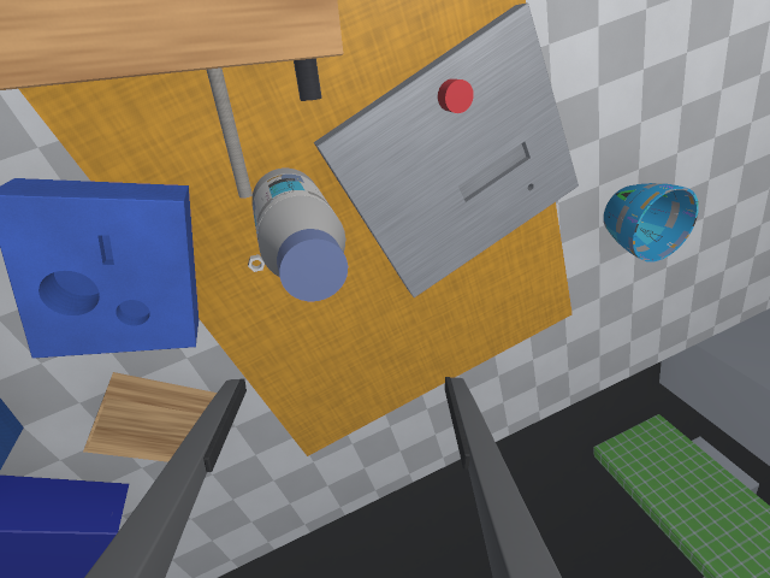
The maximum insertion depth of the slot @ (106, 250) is 0.3 inches.
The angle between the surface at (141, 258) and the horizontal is 0 deg.
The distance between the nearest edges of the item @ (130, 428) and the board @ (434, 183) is 6.3 inches.
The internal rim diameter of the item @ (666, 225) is 2.2 inches.
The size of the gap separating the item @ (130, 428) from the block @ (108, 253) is 1.5 inches.
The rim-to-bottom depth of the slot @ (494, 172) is 0.2 inches.
